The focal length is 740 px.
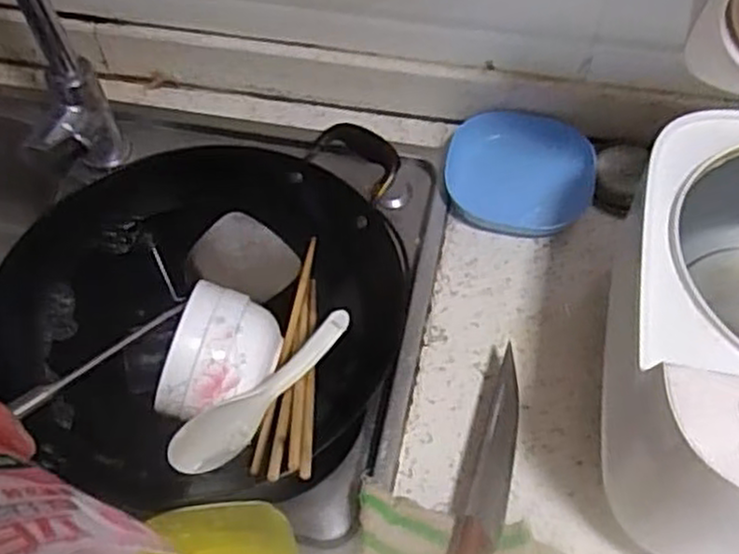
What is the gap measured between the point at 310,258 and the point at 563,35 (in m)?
0.299

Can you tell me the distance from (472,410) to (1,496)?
0.379 meters

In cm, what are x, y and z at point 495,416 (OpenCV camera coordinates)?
(9.5, 10.5, 56.1)

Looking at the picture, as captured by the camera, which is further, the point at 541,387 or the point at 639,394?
the point at 541,387

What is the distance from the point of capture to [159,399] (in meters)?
0.573

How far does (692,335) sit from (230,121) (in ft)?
1.589

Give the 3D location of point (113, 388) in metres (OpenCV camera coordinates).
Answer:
(-0.208, 0.091, 0.605)

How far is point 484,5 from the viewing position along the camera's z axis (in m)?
0.650

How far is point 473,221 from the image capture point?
671 millimetres

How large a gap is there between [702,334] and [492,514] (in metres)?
0.189

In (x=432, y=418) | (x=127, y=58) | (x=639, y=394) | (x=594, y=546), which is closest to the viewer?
(x=639, y=394)

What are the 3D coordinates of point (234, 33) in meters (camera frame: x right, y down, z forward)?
(-0.129, -0.233, 0.710)

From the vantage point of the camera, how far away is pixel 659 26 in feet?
2.048

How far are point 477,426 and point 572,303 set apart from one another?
0.456 feet

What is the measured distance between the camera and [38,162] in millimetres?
638

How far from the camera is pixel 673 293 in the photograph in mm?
455

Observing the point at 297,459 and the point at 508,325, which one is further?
the point at 508,325

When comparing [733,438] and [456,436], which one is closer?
[733,438]

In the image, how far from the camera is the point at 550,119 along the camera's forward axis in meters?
0.701

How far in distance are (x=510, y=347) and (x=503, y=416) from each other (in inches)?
2.33

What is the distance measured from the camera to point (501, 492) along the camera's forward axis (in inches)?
21.03

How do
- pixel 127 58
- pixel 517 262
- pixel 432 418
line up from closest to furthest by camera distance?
pixel 432 418 → pixel 517 262 → pixel 127 58

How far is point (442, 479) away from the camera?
0.548 meters
